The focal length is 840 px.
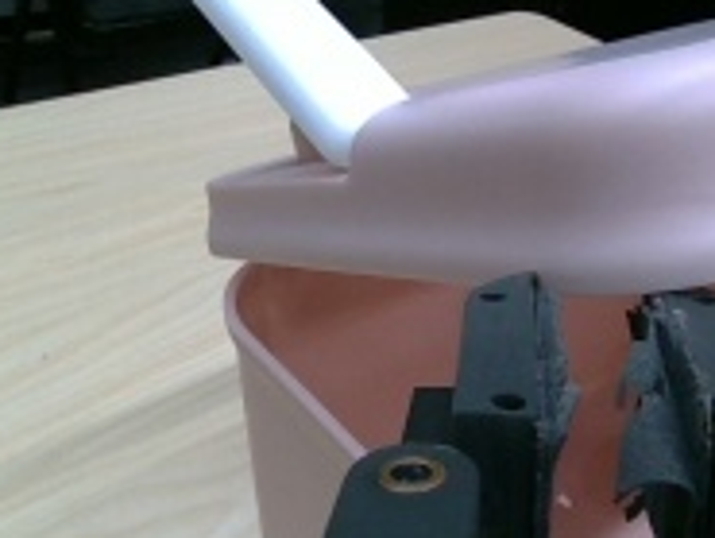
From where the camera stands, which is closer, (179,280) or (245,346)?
(245,346)

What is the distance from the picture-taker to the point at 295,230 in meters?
0.183

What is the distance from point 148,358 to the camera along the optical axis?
1.268 feet

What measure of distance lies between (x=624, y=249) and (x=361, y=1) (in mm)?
2573

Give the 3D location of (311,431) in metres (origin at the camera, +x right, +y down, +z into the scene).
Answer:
(-0.009, 0.035, 0.184)

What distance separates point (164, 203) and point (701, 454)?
0.445 m

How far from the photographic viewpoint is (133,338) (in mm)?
396

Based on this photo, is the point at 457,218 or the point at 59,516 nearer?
the point at 457,218

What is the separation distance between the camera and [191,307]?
1.364 ft

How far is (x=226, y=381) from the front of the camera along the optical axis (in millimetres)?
374

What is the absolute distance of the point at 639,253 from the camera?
0.095 m

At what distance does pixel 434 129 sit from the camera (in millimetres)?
125

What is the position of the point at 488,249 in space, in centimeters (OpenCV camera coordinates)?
(2.0, -0.3, 12.3)

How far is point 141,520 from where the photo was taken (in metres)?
0.315

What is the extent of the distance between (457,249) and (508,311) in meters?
0.037

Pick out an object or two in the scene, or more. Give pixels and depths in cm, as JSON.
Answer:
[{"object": "lid", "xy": [709, 133], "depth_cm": 9.0}]

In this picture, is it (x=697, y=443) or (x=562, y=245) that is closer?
(x=697, y=443)

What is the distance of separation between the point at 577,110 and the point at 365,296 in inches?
6.64
